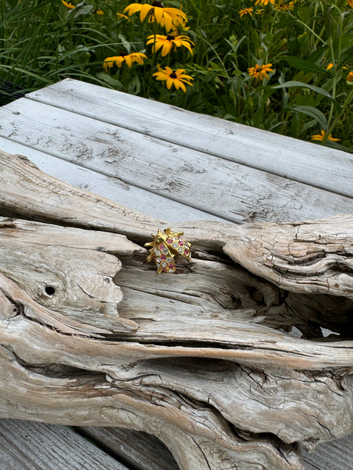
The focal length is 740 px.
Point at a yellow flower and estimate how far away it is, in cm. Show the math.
Position in the image: (158, 14)
Edges: (126, 7), (187, 20)
Size in the image = √((187 − 126)² + (20 − 7)²) = 62 px
Real size ≈ 9.0 cm
Distance = focal length × real size ÷ size in the image = 740 × 9.0 ÷ 62 = 107.4 cm
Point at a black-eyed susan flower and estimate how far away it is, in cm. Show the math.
Position in the image: (168, 43)
Edges: (146, 43), (193, 43)
Size in the image = 193 − 146 = 47 px
Real size ≈ 7.1 cm
Distance = focal length × real size ÷ size in the image = 740 × 7.1 ÷ 47 = 111.8 cm
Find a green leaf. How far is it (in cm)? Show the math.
Position in the image: (310, 88)
Edges: (270, 86), (341, 106)
Size in the image = √((341 − 270)² + (106 − 86)²) = 74 px
Real size ≈ 9.1 cm
Distance = focal length × real size ÷ size in the image = 740 × 9.1 ÷ 74 = 91.0 cm
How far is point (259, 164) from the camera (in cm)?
91.8
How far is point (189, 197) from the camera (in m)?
0.875
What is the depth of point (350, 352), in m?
0.622
